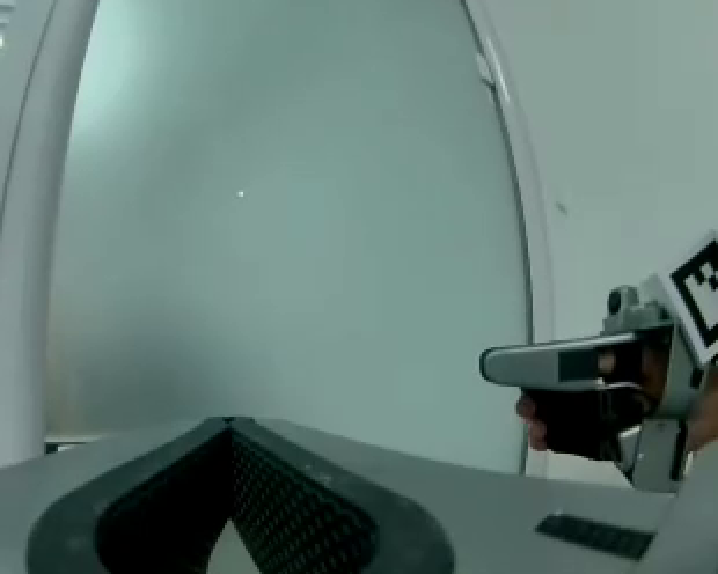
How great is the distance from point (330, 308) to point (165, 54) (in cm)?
31.6

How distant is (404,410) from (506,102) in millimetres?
652

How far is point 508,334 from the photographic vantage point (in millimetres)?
657

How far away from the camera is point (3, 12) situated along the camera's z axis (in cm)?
13.1

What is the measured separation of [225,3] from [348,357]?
432 mm

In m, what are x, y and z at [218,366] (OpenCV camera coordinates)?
(-0.121, 0.075, 0.296)

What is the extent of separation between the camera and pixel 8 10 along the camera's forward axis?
0.438ft

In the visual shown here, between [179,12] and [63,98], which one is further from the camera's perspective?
[179,12]

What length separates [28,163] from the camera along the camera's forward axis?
0.160 meters

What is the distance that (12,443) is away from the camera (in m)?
0.152

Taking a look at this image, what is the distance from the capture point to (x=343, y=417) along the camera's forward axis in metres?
0.397

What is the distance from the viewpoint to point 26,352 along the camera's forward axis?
163 millimetres

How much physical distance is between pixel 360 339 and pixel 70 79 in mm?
388

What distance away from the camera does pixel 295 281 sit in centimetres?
35.3

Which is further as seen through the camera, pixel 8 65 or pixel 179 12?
pixel 179 12

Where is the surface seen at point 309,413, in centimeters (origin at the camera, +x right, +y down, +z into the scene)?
(-4.6, 13.3, 36.4)

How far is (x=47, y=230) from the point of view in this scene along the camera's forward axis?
0.175 metres

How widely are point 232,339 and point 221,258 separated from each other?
0.076m

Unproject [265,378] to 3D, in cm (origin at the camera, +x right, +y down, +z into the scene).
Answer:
(-8.6, 9.0, 32.9)

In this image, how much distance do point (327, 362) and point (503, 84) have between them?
72.1cm
